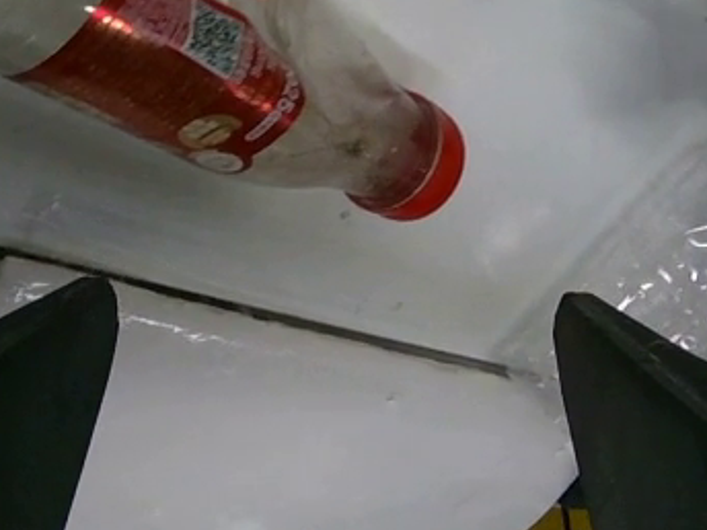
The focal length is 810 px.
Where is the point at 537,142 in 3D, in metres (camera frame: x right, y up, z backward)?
(0.074, 0.049, -0.322)

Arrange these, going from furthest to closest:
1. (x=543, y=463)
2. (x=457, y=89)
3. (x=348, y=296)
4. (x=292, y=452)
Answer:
(x=543, y=463) > (x=292, y=452) > (x=348, y=296) > (x=457, y=89)

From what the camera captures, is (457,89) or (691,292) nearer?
(457,89)

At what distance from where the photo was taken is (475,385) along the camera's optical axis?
40.0 cm

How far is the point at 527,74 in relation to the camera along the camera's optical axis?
0.30 metres

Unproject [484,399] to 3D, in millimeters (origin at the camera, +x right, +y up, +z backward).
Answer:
(66, -67, -411)

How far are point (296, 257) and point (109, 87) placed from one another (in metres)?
0.13

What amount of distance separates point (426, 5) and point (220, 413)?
0.17m

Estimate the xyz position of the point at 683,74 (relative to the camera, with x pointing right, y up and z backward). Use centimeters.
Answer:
(14.4, 8.3, -34.6)

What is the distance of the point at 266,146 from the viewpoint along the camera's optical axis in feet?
0.66

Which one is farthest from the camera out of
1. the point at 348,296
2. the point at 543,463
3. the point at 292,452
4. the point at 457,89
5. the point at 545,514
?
the point at 545,514

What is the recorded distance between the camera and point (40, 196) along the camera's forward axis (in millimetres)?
226

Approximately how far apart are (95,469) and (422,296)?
0.472ft

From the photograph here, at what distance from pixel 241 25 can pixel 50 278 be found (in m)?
0.10

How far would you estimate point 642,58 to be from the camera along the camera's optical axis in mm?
324

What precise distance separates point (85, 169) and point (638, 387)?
173 mm

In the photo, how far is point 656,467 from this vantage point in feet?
0.32

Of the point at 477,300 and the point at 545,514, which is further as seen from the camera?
the point at 545,514

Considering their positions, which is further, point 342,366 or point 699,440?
point 342,366

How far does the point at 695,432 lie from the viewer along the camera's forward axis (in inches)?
3.37

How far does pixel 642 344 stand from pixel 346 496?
0.31 metres

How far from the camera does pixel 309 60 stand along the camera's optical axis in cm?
21.6

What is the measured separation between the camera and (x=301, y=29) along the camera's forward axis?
0.22 meters
